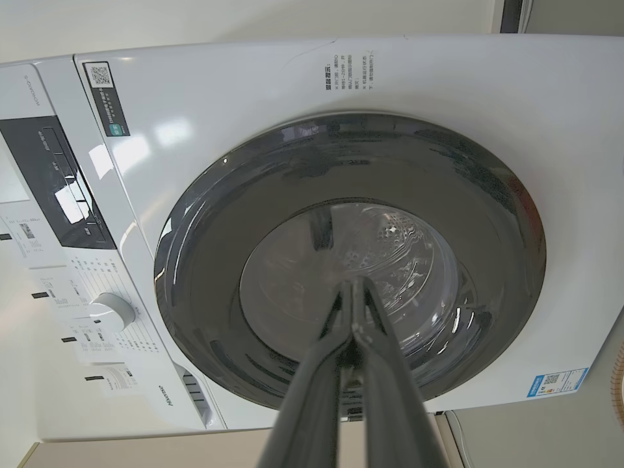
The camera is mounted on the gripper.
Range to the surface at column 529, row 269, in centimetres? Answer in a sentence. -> Along the camera's viewing axis, the surface at column 529, row 269 is 32.6 cm out.
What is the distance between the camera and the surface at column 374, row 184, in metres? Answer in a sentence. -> From the lens, the surface at column 374, row 184 is about 0.295 m away.
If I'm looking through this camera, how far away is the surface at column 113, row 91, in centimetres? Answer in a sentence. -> Measured from the camera, the surface at column 113, row 91 is 28.8 cm away.
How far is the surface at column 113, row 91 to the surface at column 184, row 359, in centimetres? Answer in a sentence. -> The Euclidean distance from the surface at column 113, row 91 to the surface at column 184, row 359 measures 31.8 cm.
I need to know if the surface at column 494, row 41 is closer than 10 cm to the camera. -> No
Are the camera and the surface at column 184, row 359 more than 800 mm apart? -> No
